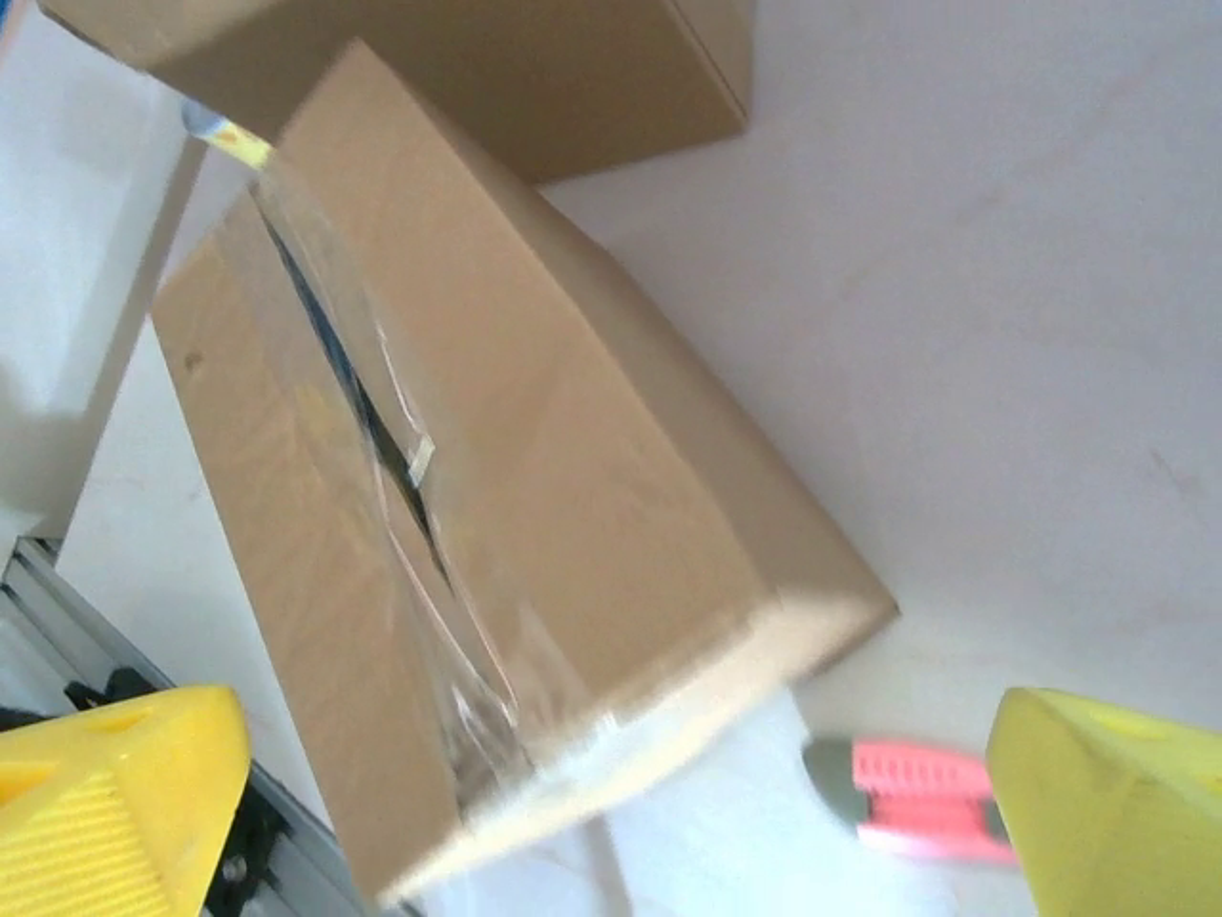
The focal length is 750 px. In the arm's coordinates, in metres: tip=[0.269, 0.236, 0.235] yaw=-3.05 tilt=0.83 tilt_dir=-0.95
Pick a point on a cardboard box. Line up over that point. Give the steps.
Cardboard box: pixel (396, 339)
Where the gripper would land: (897, 663)
Offset right in the image ≈ -0.107 m
Offset up in the image ≈ 0.094 m
Image right, in the arm's axes = (cos(yaw), sin(yaw)) = (cos(-3.05), sin(-3.05)) = (-0.996, -0.091)
Image up, in the arm's axes = (-sin(yaw), cos(yaw)) = (0.091, -0.996)
Move = offset right × image right + offset up × image up = -0.107 × (-0.996, -0.091) + 0.094 × (0.091, -0.996) = (0.115, -0.084) m
New position = tip + move = (0.269, 0.236) + (0.115, -0.084) = (0.384, 0.152) m
Distance to move = √(0.115² + (-0.084)²) = 0.142 m
Lined up to begin with (within 0.02 m)? 0.142 ≥ 0.02, so no
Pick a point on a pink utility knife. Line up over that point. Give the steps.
Pink utility knife: pixel (913, 801)
Where the gripper would land: (897, 663)
Offset right in the image ≈ 0.003 m
Offset up in the image ≈ -0.047 m
Image right, in the arm's axes = (cos(yaw), sin(yaw)) = (cos(-3.05), sin(-3.05)) = (-0.996, -0.091)
Image up, in the arm's axes = (-sin(yaw), cos(yaw)) = (0.091, -0.996)
Move = offset right × image right + offset up × image up = 0.003 × (-0.996, -0.091) + (-0.047) × (0.091, -0.996) = (-0.007, 0.047) m
New position = tip + move = (0.269, 0.236) + (-0.007, 0.047) = (0.262, 0.283) m
Distance to move = √((-0.007)² + 0.047²) = 0.048 m
Lined up to begin with (within 0.02 m)? 0.048 ≥ 0.02, so no
